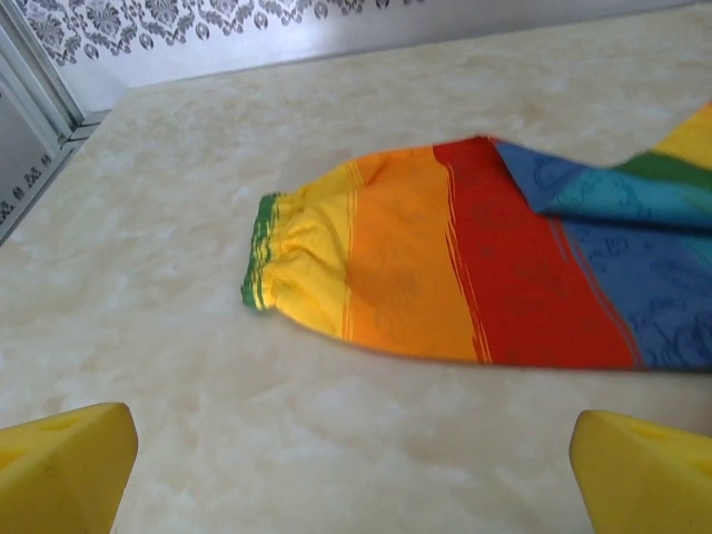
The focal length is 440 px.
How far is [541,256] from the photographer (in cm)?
21.9

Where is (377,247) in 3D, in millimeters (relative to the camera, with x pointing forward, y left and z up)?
(232, -15, 12)

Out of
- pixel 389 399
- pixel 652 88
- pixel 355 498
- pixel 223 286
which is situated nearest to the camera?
pixel 355 498

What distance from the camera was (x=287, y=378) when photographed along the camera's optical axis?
19.8 centimetres

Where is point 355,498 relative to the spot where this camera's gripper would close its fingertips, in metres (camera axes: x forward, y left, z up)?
(0.066, -0.002, -0.049)

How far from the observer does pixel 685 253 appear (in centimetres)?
20.6

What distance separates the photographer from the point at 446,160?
0.911 feet

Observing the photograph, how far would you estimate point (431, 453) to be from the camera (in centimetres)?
16.7

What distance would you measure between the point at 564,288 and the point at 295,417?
136 millimetres

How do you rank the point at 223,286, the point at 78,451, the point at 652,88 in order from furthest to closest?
the point at 652,88 → the point at 223,286 → the point at 78,451

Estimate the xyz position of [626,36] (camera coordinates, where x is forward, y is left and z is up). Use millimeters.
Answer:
(381, -245, 206)

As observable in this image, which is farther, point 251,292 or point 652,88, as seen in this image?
point 652,88

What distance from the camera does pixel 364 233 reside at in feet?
0.77

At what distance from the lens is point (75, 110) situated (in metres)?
0.48

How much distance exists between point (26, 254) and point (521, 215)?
319 mm

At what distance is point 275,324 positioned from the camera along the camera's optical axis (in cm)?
22.1

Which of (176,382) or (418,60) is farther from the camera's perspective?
(418,60)

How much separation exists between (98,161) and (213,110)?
10.8 cm

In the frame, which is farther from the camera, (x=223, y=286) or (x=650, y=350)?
(x=223, y=286)

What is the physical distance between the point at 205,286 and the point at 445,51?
12.73 inches

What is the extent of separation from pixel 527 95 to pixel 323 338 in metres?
0.26

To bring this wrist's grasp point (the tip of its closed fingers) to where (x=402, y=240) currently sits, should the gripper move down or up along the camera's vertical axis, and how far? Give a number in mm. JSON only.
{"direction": "up", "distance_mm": 50}

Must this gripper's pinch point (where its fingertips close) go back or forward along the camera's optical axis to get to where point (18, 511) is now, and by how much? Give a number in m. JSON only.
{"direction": "back", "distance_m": 0.029}

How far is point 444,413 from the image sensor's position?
17.7 cm

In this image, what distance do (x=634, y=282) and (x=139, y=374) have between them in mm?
238

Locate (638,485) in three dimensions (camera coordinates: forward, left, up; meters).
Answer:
(0.074, -0.049, -0.037)

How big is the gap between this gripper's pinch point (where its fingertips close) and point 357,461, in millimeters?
85
